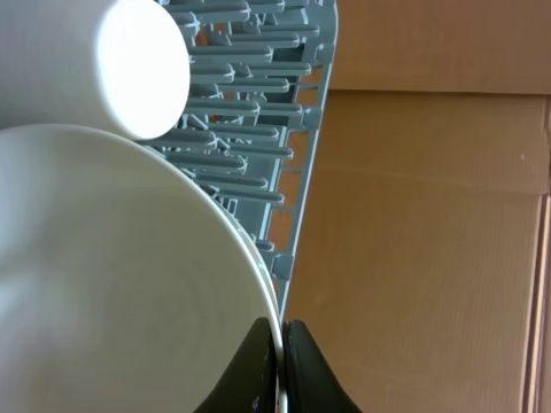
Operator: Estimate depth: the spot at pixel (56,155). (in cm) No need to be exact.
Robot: 10 cm or so.
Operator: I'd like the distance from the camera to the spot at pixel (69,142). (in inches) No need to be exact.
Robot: Approximately 4 in.
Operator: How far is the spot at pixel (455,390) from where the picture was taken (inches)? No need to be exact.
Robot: It's about 24 in away.
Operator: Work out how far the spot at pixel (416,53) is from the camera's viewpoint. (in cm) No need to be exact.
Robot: Looks like 64 cm.
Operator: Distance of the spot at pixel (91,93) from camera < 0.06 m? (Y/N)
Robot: N
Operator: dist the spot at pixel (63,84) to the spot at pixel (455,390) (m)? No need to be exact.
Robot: The distance is about 0.68 m.
